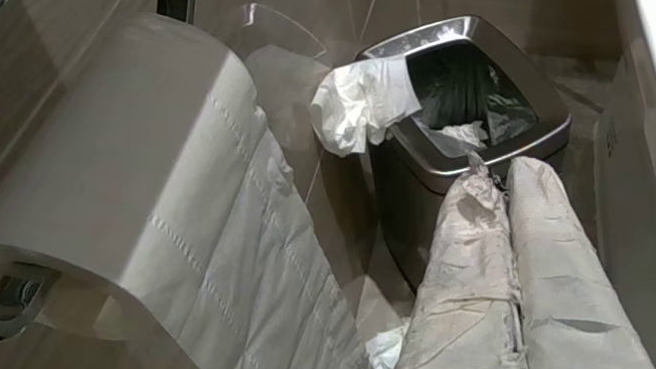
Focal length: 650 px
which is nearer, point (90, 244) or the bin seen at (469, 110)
That would be point (90, 244).
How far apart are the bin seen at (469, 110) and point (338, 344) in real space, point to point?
About 0.478 metres, straight-line.
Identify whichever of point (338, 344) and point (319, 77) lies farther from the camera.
It would be point (319, 77).
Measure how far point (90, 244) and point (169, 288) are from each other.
That's roughly 0.031 metres.
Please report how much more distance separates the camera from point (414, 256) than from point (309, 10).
The gap is 0.178 metres.
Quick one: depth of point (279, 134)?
The camera is 0.576 metres from point (279, 134).
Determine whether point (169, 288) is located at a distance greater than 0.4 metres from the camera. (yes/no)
no
